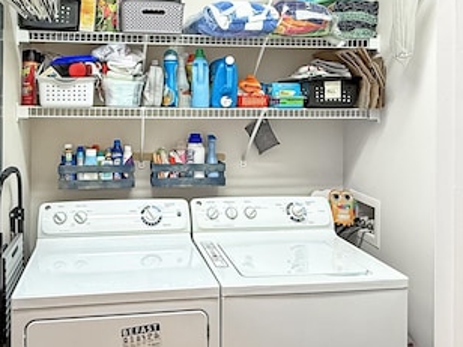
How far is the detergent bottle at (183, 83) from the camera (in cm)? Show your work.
Edges: (183, 52), (184, 108)
Real span ~ 27.7 cm
Span in pixels = sqrt((184 - 183)**2 + (108 - 52)**2) = 56 px
Focal length ~ 470 px
Depth = focal length * real span / span in pixels = 470 * 27.7 / 56 = 232.5 cm
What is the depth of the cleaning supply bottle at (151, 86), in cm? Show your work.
Edges: (156, 60), (151, 107)
Real span ~ 22.3 cm
Span in pixels = sqrt((156 - 151)**2 + (107 - 60)**2) = 47 px
Depth = focal length * real span / span in pixels = 470 * 22.3 / 47 = 223.0 cm
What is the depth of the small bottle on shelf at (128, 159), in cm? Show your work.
Edges: (127, 144), (127, 178)
Real span ~ 16.8 cm
Span in pixels = 178 - 144 = 34 px
Depth = focal length * real span / span in pixels = 470 * 16.8 / 34 = 232.2 cm
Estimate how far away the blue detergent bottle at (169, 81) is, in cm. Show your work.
Edges: (170, 49), (170, 106)
Real span ~ 28.1 cm
Span in pixels = 106 - 49 = 57 px
Depth = focal length * real span / span in pixels = 470 * 28.1 / 57 = 231.7 cm
